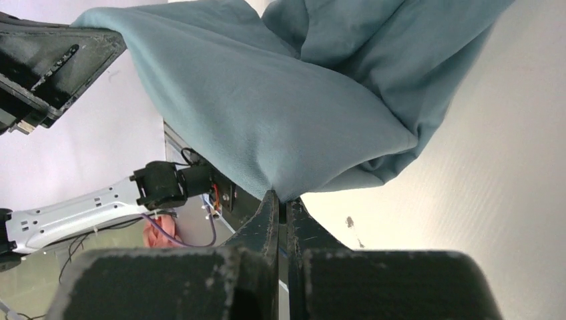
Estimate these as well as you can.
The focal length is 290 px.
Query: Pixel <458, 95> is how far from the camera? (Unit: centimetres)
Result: I'd estimate 22.3 centimetres.
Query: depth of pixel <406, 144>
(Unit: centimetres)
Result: Roughly 22.6 centimetres.
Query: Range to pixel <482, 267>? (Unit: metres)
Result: Approximately 0.233 metres.
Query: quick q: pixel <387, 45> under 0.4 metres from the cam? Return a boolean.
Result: true
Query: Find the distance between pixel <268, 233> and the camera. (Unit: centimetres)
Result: The depth is 8.7 centimetres.
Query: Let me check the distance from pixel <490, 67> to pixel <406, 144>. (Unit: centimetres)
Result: About 7.8 centimetres apart.
